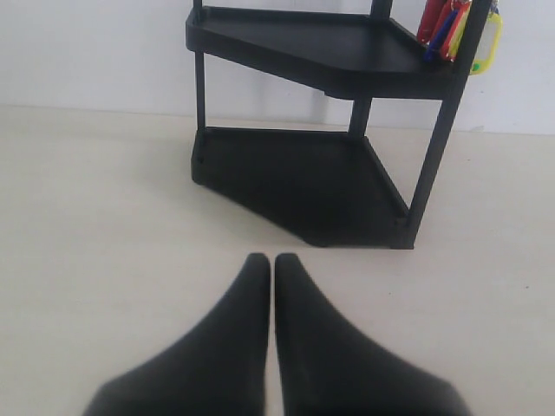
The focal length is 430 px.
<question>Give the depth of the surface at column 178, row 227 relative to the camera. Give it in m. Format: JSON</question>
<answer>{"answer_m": 0.445}</answer>
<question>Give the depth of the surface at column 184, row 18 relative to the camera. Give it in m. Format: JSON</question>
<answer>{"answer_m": 0.602}</answer>
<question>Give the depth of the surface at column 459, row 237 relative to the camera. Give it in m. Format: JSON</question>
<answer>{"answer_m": 0.456}</answer>
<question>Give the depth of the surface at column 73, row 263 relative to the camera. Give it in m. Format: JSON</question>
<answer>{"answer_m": 0.392}</answer>
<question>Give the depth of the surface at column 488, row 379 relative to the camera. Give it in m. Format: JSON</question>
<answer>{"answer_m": 0.309}</answer>
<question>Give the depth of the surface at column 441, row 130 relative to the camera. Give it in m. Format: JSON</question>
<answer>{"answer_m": 0.373}</answer>
